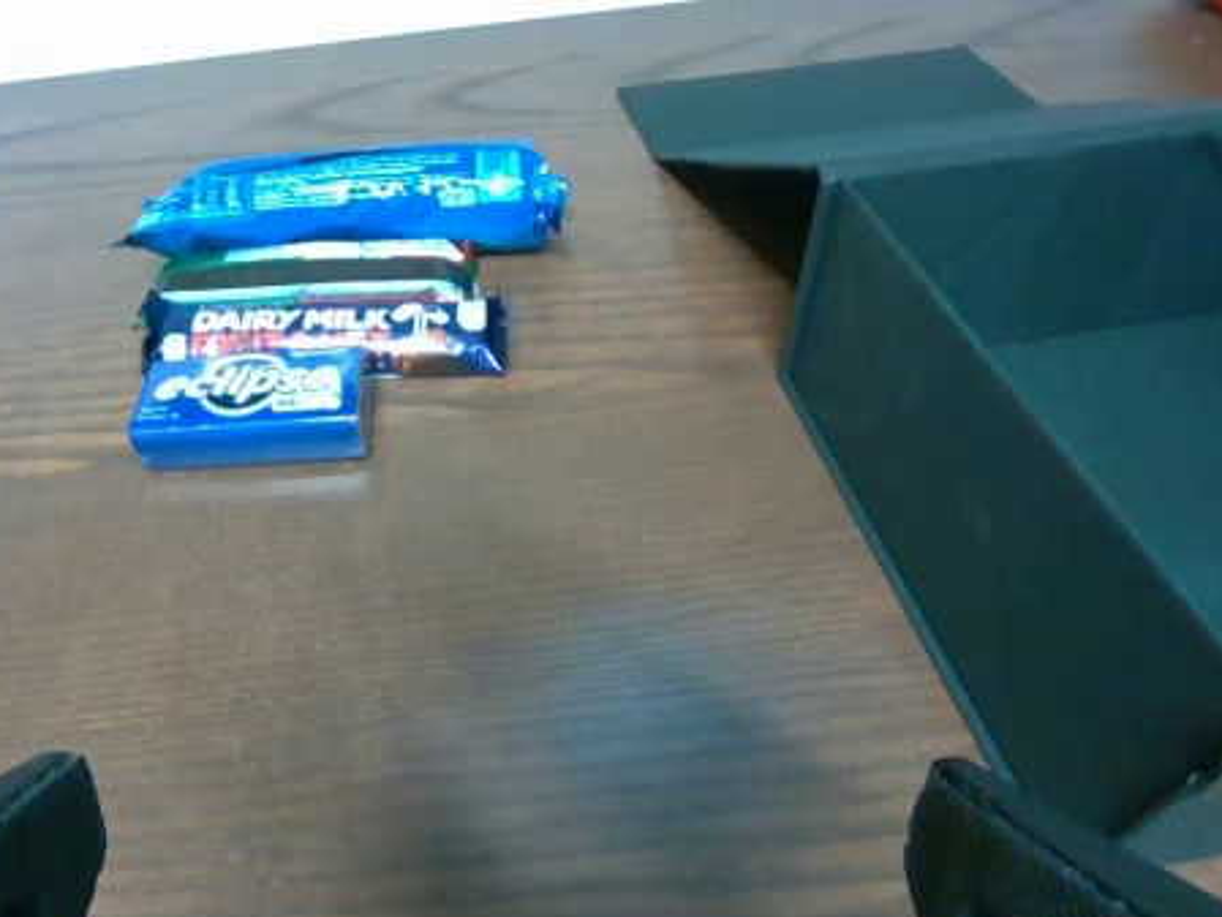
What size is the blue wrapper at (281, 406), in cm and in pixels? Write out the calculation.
Physical size ≈ 8.0 cm
Edge pixels: (136, 416), (372, 401)
Size in pixels = √((372 − 136)² + (416 − 401)²) = 236 px
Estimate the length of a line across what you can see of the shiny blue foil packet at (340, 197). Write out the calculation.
Physical size ≈ 17.0 cm
Edge pixels: (153, 201), (566, 194)
Size in pixels = √((566 − 153)² + (201 − 194)²) = 413 px
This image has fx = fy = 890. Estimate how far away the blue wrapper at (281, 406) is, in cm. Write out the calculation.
Distance from the camera = focal length × physical size ÷ size in pixels = 890 × 8.0 ÷ 236 = 30.2 cm
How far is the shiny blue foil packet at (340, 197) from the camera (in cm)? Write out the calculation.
Distance from the camera = focal length × physical size ÷ size in pixels = 890 × 17.0 ÷ 413 = 36.6 cm
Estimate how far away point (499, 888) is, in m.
0.211
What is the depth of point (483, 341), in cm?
32.6
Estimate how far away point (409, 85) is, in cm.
50.4
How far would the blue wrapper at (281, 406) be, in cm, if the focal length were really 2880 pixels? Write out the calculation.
Distance from the camera = focal length × physical size ÷ size in pixels = 2880 × 8.0 ÷ 236 = 97.6 cm
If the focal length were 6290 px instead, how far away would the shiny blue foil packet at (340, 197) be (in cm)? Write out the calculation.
Distance from the camera = focal length × physical size ÷ size in pixels = 6290 × 17.0 ÷ 413 = 258.9 cm
